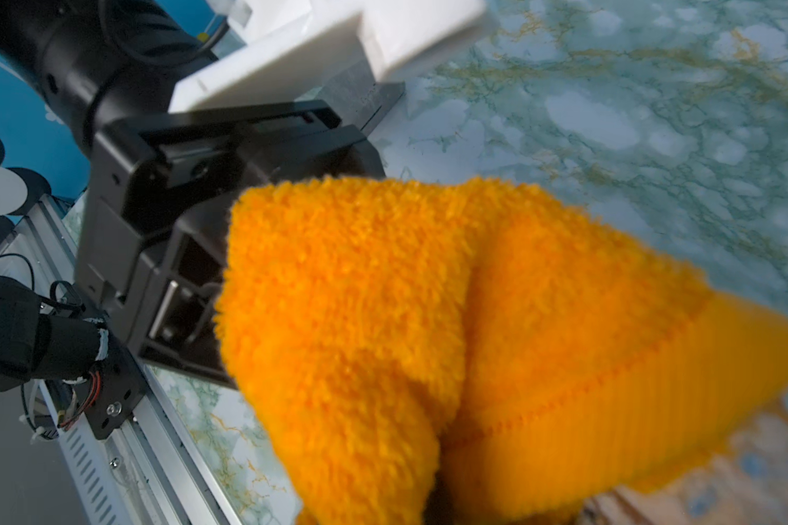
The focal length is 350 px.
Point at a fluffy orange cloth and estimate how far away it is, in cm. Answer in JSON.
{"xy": [454, 329], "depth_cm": 5.9}
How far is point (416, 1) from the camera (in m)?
0.072
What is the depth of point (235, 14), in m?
0.105
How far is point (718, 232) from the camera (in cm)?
27.0
